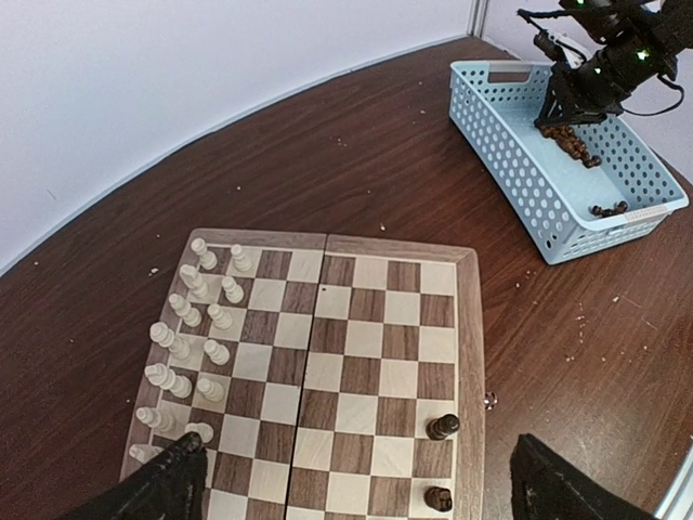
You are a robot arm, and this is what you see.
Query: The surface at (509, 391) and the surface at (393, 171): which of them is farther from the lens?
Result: The surface at (393, 171).
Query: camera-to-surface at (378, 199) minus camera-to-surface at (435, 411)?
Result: Approx. 14.0 cm.
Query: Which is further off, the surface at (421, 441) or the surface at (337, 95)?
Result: The surface at (337, 95).
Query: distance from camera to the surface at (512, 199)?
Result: Approx. 38.2 cm.
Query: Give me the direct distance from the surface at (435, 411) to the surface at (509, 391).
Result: Approx. 7.9 cm.
